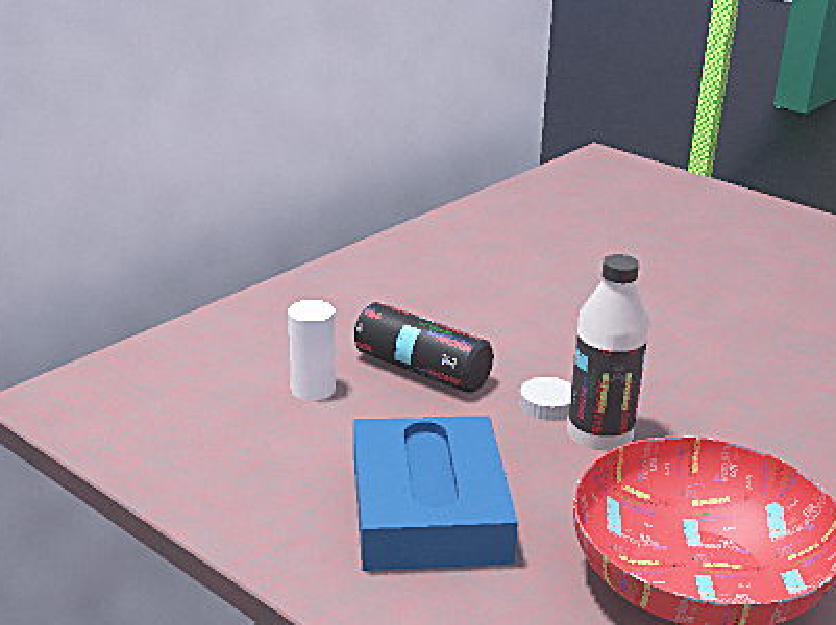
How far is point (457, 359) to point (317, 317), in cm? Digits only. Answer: 13
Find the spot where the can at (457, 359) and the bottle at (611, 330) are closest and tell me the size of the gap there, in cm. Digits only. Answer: 9
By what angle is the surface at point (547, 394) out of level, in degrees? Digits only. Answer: 1
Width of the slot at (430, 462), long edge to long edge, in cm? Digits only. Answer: 4
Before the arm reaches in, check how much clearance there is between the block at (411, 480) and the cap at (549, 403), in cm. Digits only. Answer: 8
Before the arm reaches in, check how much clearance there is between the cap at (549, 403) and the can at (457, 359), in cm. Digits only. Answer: 4
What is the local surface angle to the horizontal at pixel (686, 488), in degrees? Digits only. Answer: 40
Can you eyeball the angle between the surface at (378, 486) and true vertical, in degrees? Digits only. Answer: 90
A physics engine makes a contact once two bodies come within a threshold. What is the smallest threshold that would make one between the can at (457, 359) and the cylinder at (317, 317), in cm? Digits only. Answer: 4
